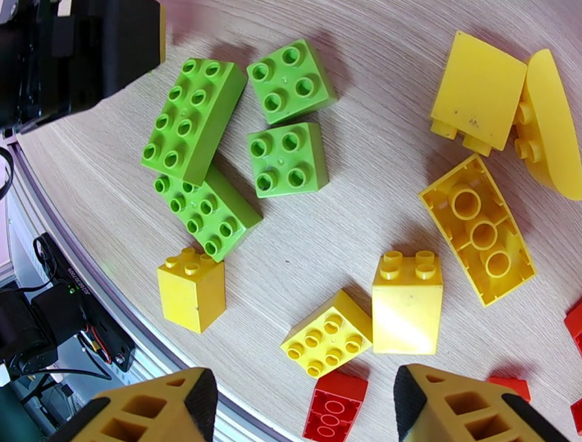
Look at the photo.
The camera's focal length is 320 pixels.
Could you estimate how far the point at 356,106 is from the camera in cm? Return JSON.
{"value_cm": 14.0}
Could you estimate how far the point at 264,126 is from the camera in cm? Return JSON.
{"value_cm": 16.1}
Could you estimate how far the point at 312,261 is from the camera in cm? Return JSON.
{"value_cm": 17.3}
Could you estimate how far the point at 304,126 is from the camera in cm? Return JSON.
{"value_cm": 13.4}
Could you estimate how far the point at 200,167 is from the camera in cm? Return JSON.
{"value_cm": 15.1}
